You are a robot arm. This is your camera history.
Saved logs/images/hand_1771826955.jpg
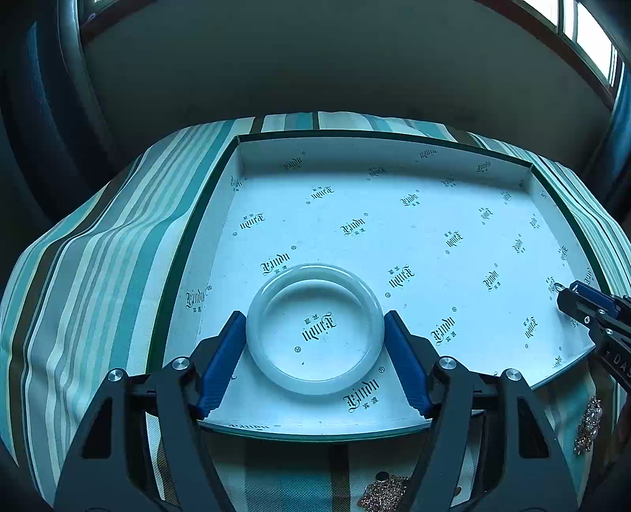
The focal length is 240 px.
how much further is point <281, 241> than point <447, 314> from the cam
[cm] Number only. 3
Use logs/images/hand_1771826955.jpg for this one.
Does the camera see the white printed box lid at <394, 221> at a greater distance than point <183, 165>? No
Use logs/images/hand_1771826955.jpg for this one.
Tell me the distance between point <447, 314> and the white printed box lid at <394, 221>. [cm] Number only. 8
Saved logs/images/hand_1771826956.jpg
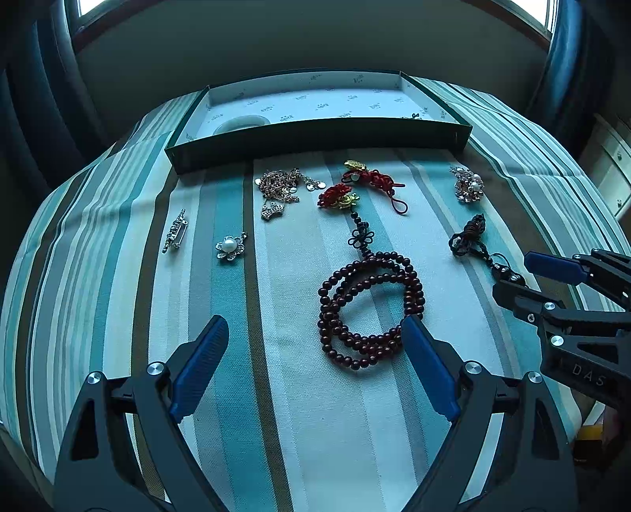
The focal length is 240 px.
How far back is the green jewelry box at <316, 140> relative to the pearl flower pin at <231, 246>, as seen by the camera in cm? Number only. 5
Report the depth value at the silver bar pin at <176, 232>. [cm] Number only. 16
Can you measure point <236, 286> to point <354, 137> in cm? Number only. 17
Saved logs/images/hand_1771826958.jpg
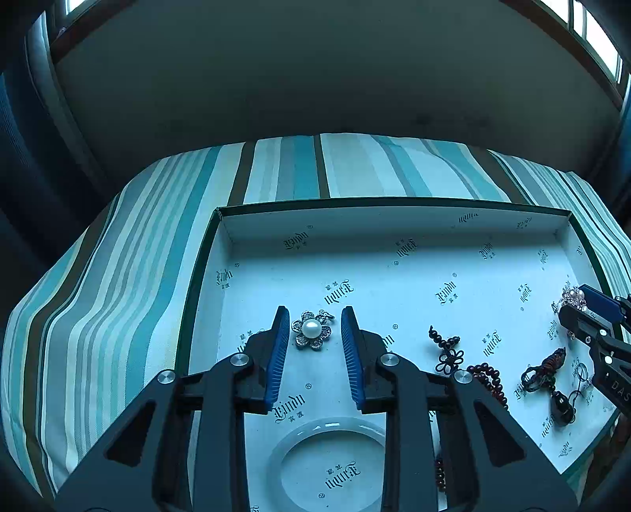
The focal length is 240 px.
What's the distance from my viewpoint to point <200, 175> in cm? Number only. 26
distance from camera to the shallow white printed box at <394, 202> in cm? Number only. 15
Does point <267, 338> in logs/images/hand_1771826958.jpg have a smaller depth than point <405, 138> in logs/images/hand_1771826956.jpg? Yes
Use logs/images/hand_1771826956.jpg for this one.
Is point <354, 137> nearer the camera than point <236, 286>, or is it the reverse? point <236, 286>
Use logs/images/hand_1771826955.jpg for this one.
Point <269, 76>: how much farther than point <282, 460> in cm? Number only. 37
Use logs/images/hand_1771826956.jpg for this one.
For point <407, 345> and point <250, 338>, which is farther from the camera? point <250, 338>
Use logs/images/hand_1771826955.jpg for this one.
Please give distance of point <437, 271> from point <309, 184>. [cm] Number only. 12
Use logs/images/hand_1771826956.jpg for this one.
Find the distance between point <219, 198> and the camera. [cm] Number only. 19
